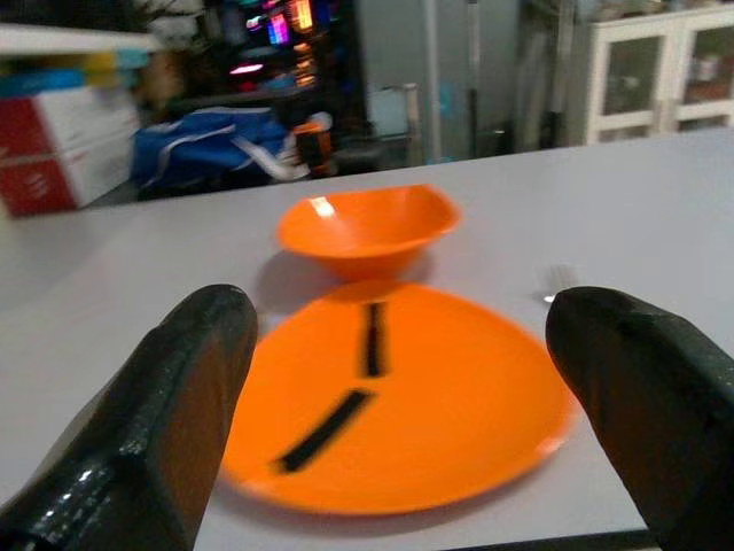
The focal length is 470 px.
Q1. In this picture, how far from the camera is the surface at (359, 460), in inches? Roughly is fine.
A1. 10 in

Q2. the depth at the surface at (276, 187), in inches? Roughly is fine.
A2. 32 in

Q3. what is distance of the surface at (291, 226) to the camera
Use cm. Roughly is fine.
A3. 47 cm

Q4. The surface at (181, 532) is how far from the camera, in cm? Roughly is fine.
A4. 7 cm

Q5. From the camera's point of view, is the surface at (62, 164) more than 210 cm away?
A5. no

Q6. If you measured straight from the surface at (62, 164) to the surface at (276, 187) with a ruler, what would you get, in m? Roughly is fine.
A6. 0.42 m

